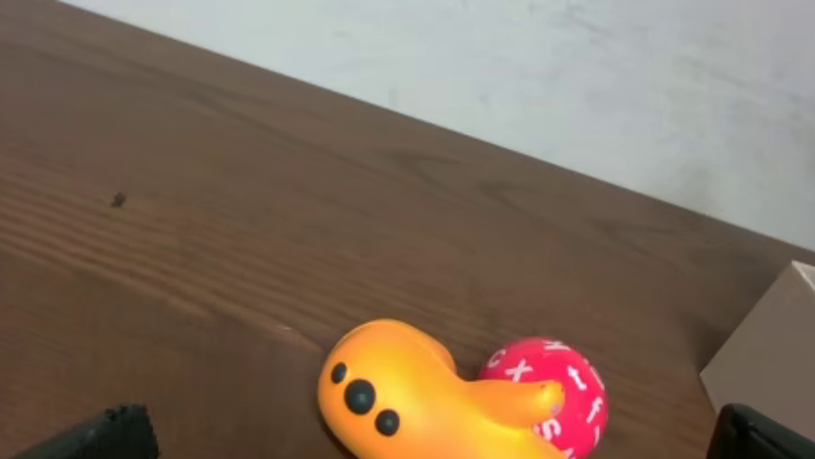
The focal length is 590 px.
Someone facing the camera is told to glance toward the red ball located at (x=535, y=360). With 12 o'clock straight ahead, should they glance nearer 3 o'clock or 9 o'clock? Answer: 9 o'clock
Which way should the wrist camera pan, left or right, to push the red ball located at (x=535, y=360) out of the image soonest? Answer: left
